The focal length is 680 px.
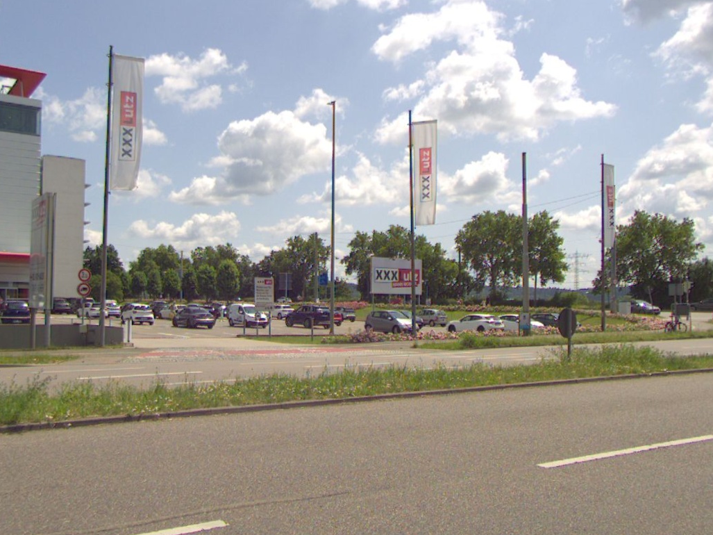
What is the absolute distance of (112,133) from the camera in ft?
84.5

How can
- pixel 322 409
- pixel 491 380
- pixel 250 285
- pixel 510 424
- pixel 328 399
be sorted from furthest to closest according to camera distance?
pixel 250 285 > pixel 491 380 > pixel 328 399 > pixel 322 409 > pixel 510 424

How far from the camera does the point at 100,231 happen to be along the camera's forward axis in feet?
83.3

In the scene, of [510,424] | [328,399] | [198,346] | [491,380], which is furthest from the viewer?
[198,346]

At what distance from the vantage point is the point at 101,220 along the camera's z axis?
2538cm

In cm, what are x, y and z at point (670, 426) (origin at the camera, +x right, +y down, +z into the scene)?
(346, 170, 806)

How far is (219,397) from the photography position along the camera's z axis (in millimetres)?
8401

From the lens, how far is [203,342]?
26725 mm

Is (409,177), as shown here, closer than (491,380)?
No

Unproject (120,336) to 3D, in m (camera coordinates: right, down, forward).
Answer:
(-9.56, 2.67, 26.70)

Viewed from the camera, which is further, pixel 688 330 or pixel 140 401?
pixel 688 330

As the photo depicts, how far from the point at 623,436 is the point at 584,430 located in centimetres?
44

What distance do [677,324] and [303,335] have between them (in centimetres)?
2264

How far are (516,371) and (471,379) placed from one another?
1.24 metres

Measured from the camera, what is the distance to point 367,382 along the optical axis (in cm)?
986

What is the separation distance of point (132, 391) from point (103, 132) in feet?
63.3

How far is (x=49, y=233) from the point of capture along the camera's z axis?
24.5 meters

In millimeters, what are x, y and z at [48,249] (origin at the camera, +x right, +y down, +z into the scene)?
(-11495, -661, 24373)

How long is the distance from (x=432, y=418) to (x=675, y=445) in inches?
95.3

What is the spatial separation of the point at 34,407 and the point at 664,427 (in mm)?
6937

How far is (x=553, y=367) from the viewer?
41.6 ft

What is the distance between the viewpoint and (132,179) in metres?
25.9

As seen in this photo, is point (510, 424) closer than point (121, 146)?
Yes
